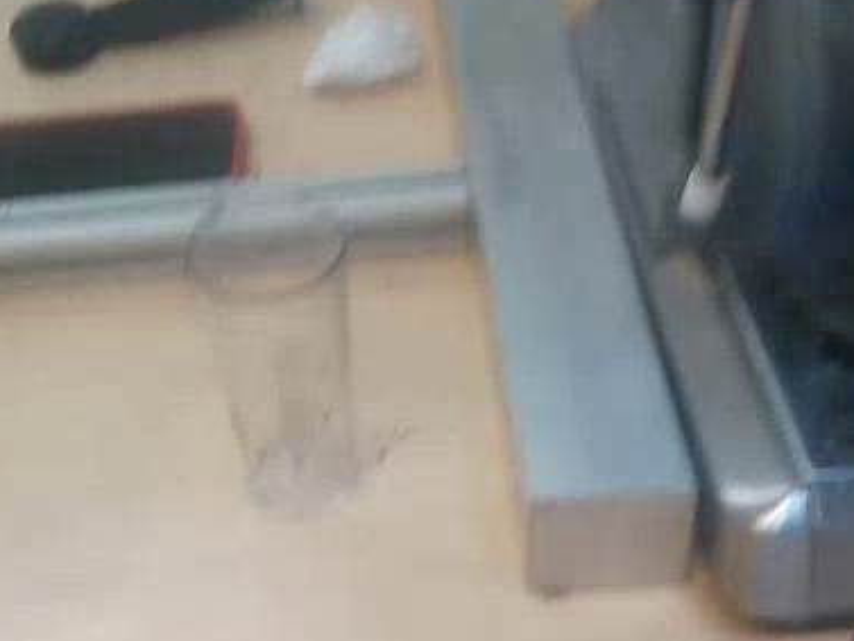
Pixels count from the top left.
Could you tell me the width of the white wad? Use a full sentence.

The physical width of the white wad comes out to 4.9 centimeters.

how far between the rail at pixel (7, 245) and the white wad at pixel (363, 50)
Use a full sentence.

The 3D distance between the rail and the white wad comes to 20.8 centimeters.

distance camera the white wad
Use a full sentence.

Judging by eye, the white wad is 67.1 centimeters from the camera.

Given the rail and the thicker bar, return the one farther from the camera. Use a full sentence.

Of the two, the rail and the thicker bar, the farther is the rail.

